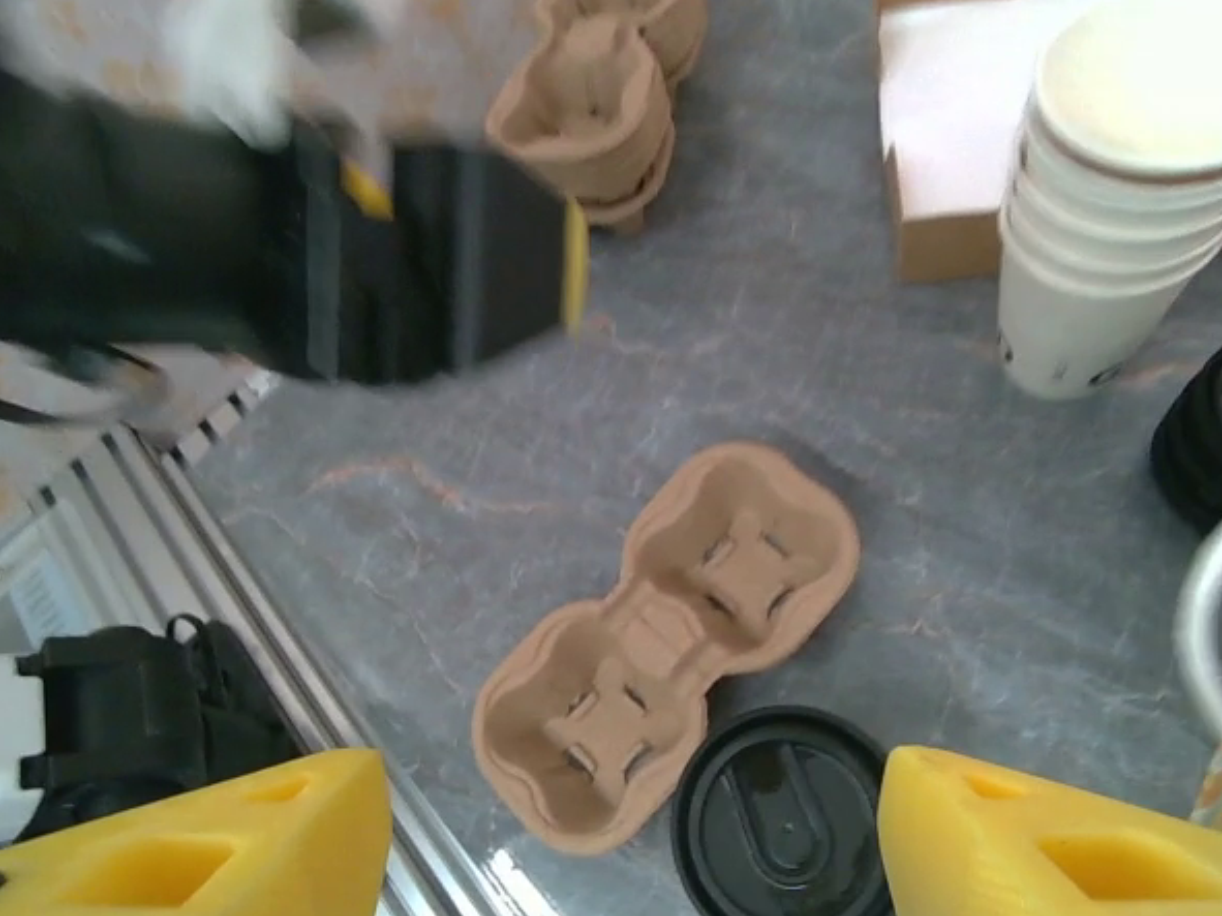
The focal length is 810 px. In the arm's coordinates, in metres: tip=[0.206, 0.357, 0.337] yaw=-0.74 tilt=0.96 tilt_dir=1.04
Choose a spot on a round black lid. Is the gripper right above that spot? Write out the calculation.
Round black lid: pixel (788, 834)
Spot straight below the gripper: (809, 854)
Error right in the picture ≈ -0.007 m
Error up in the picture ≈ 0.007 m
Picture right, in the arm's axes = (cos(yaw), sin(yaw)) = (cos(-0.74), sin(-0.74)) = (0.738, -0.674)
Picture up, in the arm's axes = (-sin(yaw), cos(yaw)) = (0.674, 0.738)
Move = error right × picture right + error up × picture up = -0.007 × (0.738, -0.674) + 0.007 × (0.674, 0.738) = (0.000, 0.010) m
Target = tip + move = (0.206, 0.357) + (0.000, 0.010) = (0.206, 0.367) m
Distance to move = √(0.000² + 0.010²) = 0.010 m
Lined up (within 0.02 m)? 0.010 < 0.02, so yes
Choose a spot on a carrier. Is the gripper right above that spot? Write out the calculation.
Carrier: pixel (666, 642)
Spot straight below the gripper: (809, 854)
Error right in the picture ≈ -0.063 m
Error up in the picture ≈ 0.096 m
Picture right, in the arm's axes = (cos(yaw), sin(yaw)) = (cos(-0.74), sin(-0.74)) = (0.738, -0.674)
Picture up, in the arm's axes = (-sin(yaw), cos(yaw)) = (0.674, 0.738)
Move = error right × picture right + error up × picture up = -0.063 × (0.738, -0.674) + 0.096 × (0.674, 0.738) = (0.018, 0.113) m
Target = tip + move = (0.206, 0.357) + (0.018, 0.113) = (0.224, 0.470) m
Distance to move = √(0.018² + 0.113²) = 0.114 m
Lined up (within 0.02 m)? 0.114 ≥ 0.02, so no
